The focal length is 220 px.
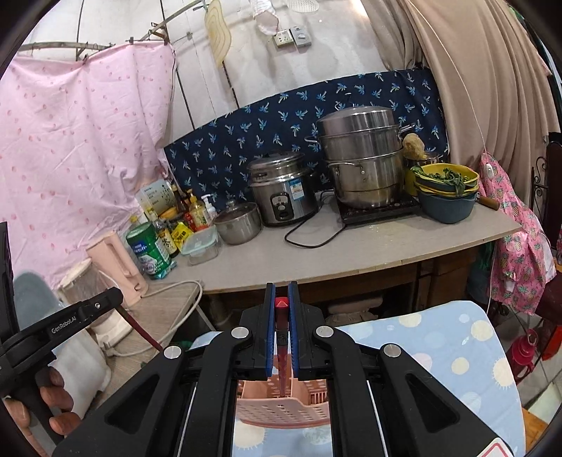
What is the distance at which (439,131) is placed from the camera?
689 mm

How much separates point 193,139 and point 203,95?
272 mm

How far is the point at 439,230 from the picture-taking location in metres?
0.53

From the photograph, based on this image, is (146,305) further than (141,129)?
No

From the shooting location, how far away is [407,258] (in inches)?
18.89

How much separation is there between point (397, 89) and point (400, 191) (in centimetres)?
53.4

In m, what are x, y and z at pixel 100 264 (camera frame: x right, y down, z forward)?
(-0.555, 0.085, 0.485)

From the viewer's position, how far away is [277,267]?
61.8cm

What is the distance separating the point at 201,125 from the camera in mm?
1034

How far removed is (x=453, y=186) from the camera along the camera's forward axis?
0.45 m

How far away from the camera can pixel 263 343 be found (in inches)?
2.99

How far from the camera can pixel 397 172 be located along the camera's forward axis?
61.4cm

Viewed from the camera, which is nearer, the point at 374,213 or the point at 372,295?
the point at 374,213

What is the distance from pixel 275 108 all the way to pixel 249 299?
2.678ft

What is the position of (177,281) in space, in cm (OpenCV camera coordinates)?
(-37.3, 15.9, 70.0)

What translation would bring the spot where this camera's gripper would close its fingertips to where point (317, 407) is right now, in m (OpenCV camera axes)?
(0.042, 0.173, 0.074)

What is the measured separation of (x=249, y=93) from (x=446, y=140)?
983 millimetres

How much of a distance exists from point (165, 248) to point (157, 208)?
11.49 inches

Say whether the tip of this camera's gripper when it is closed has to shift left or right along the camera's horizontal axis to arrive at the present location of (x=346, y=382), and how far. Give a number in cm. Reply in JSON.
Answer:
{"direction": "right", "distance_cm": 1.8}

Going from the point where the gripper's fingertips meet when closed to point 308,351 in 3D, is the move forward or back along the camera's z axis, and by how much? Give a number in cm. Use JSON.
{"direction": "back", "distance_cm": 5.7}

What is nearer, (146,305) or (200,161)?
(146,305)

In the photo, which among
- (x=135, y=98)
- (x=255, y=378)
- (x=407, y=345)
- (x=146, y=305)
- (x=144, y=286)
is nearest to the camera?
(x=255, y=378)

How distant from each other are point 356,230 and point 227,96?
36.79 inches

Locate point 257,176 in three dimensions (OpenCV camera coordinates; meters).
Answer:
(-0.091, -0.219, 0.777)

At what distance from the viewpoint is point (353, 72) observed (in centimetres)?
82.1

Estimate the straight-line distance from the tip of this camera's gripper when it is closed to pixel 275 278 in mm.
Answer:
449

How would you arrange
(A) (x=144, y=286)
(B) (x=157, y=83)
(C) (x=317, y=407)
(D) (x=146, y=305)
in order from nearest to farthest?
(C) (x=317, y=407) → (D) (x=146, y=305) → (A) (x=144, y=286) → (B) (x=157, y=83)
